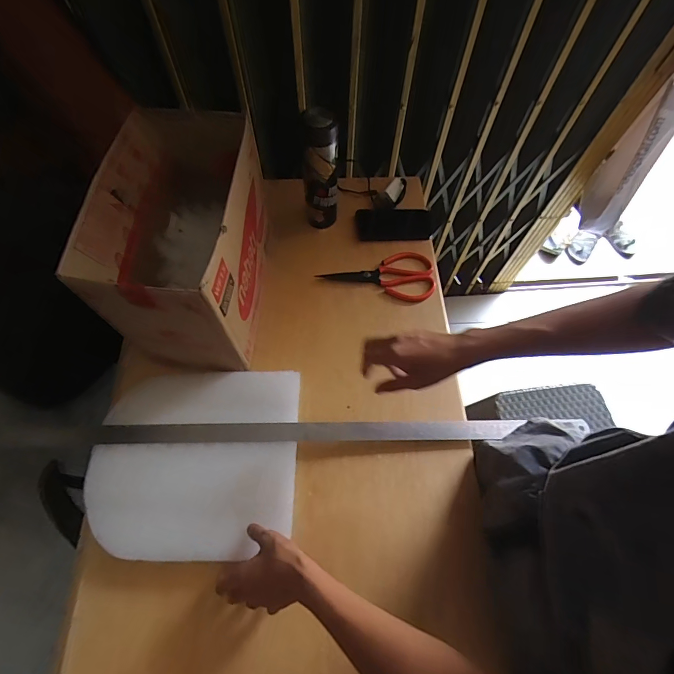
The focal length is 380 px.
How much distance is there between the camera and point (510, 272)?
1.52m

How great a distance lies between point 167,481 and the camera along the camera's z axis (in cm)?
53.2

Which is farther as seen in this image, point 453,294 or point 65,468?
point 453,294

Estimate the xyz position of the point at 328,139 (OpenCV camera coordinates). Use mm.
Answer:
(-13, -320, 608)

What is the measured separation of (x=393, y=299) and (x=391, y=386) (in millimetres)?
282

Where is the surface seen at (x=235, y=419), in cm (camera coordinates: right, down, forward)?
(-15.9, 13.0, 58.6)

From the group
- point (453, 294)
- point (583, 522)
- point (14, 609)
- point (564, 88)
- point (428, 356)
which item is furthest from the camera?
point (453, 294)

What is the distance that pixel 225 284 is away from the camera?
48.5 cm

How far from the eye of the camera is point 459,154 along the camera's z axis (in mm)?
1024

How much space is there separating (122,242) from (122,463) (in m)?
0.31

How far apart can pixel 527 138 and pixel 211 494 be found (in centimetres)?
111.2

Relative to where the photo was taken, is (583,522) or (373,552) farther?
(373,552)

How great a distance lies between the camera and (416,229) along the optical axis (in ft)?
4.10

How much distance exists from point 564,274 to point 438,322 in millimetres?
1333

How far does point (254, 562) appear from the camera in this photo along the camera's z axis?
0.45 m

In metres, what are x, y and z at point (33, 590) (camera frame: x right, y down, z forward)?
(-0.624, 0.521, 0.771)

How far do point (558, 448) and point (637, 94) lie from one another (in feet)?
3.20

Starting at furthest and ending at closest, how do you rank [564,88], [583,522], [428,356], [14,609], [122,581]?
[564,88]
[14,609]
[122,581]
[428,356]
[583,522]

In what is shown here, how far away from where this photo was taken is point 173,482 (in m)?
0.53

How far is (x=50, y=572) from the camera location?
0.81m

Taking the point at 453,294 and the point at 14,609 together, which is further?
the point at 453,294

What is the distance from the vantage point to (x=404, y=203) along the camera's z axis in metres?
0.82

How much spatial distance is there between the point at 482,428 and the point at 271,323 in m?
0.41
